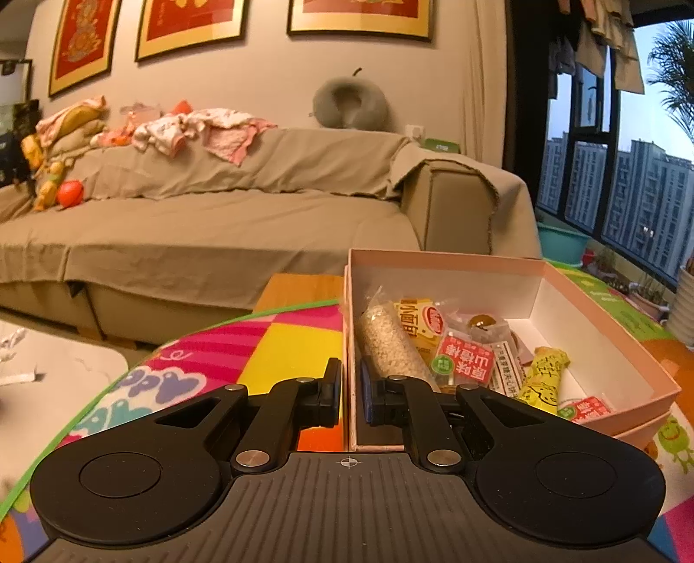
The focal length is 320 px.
**Do you think the spot at pixel x=125, y=258 or the pink box at x=607, y=346 is closer to the camera? Answer in a sentence.**
For the spot at pixel x=125, y=258 versus the pink box at x=607, y=346, closer to the camera is the pink box at x=607, y=346.

**In terms of distance to the camera, which is greater: the coloured mat at x=278, y=342 or the draped sofa at x=217, y=216? Answer in a sentence.**
Between the coloured mat at x=278, y=342 and the draped sofa at x=217, y=216, the more distant from the lens is the draped sofa.

**What's the distance from my viewpoint to the spot at pixel x=286, y=50? Measure in inches. Tell me briefly.**
The depth of the spot at pixel x=286, y=50 is 48.9 inches.

**Camera-to-red packet at x=469, y=364 range? Measure in inches. Answer in a sentence.**
The range from the camera to the red packet at x=469, y=364 is 7.6 inches.

**Can you estimate how far the red packet at x=469, y=364 is from the spot at pixel x=412, y=131? Measure in inches. Answer in a sentence.**
Between the spot at pixel x=412, y=131 and the red packet at x=469, y=364, the distance is 56.9 inches.

**Estimate depth: the puffed-rice roll at x=391, y=346. Measure in inches. Answer in a sentence.**
The puffed-rice roll at x=391, y=346 has a depth from the camera of 7.1 inches.

**Is the spot at pixel x=436, y=108 further back in the scene than the spot at pixel x=152, y=235? True or false?**
true

